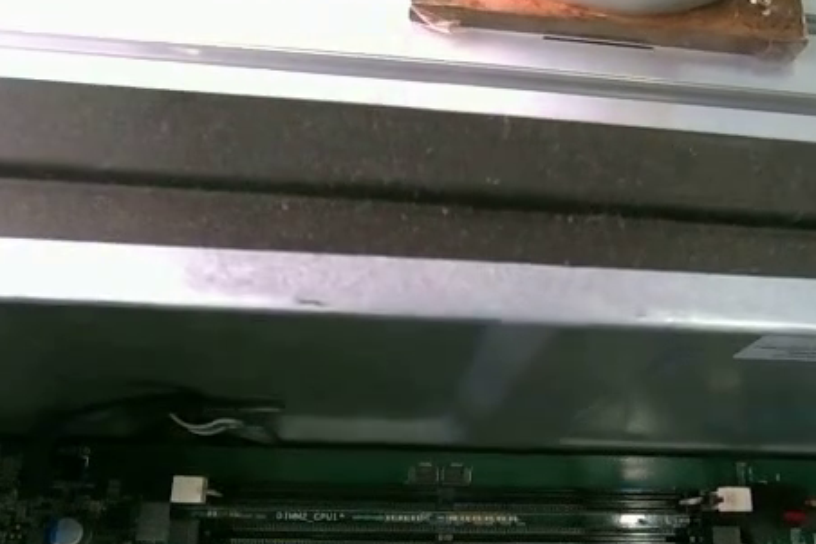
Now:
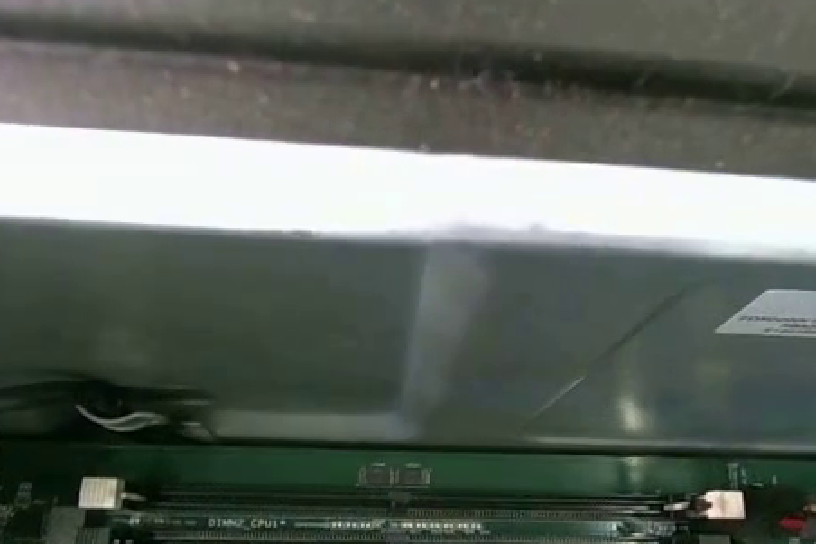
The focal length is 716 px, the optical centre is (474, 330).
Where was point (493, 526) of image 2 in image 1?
[528, 519]
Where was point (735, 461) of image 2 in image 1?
[744, 461]
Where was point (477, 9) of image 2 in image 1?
[598, 171]
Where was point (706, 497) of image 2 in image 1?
[718, 493]
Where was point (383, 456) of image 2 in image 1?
[430, 456]
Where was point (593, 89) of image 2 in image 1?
[670, 220]
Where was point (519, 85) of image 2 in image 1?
[623, 219]
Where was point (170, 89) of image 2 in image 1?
[405, 226]
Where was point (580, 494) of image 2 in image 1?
[605, 490]
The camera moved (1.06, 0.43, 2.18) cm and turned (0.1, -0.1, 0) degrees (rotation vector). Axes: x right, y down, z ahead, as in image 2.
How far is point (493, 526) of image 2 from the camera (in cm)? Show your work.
Match in image 1: (528, 519)
Lens distortion: small
Corrected for the turn = (528, 519) rotated by (-0.1, 0.1, 0) degrees = (529, 520)
Disparity in x = 529 - 493 = 36 px
Pixels from centre = 529 - 474 = 55 px
Depth = (focal length * move right - pixels from centre * move ahead) / disparity = (716 * 1.06 - 55 * 2.18) / 36 = (758.96 - 119.9) / 36 = 639.06 / 36 = 17.8 cm
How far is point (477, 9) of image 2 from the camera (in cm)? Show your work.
Match in image 1: (598, 171)
Lens distortion: small
Corrected for the turn = (598, 171) rotated by (-0.1, 0.1, 0) degrees = (599, 172)
Disparity in y = 172 - 9 = 163 px
Pixels from centre = 172 - 330 = -158 px
Depth = (focal length * move down - pixels from centre * move ahead) / disparity = (716 * 0.43 - (-158) * 2.18) / 163 = (307.88 - (-344.44)) / 163 = 652.32 / 163 = 4.0 cm
